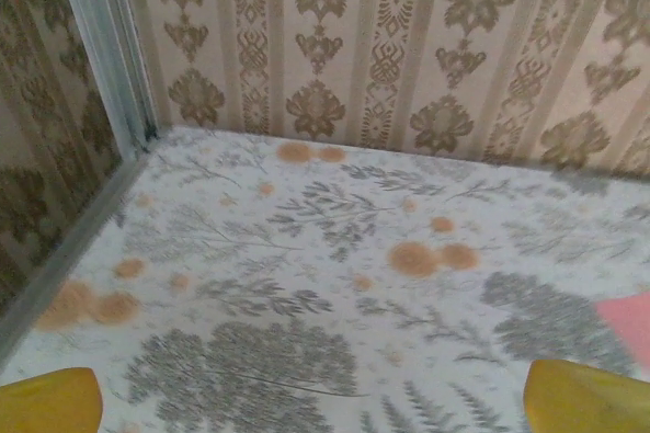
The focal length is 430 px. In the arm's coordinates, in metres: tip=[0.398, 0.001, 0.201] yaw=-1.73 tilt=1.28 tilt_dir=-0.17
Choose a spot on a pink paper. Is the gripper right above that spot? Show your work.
Pink paper: at (626, 315)
Where the gripper would land: below the image
Error right in the image ~ 0.254 m
Error up in the image ~ 0.149 m
Image right, in the arm's axes = (cos(yaw), sin(yaw)) = (cos(-1.73), sin(-1.73)) = (-0.159, -0.987)
Image up, in the arm's axes = (-sin(yaw), cos(yaw)) = (0.987, -0.159)
Move = error right * image right + error up * image up = 0.254 * (-0.159, -0.987) + 0.149 * (0.987, -0.159) = (0.107, -0.274) m
New position = tip + move = (0.398, 0.001) + (0.107, -0.274) = (0.505, -0.273) m
Length of the move = sqrt(0.107**2 + (-0.274)**2) = 0.294 m
Lined up (within 0.02 m)? 0.294 >= 0.02, so no
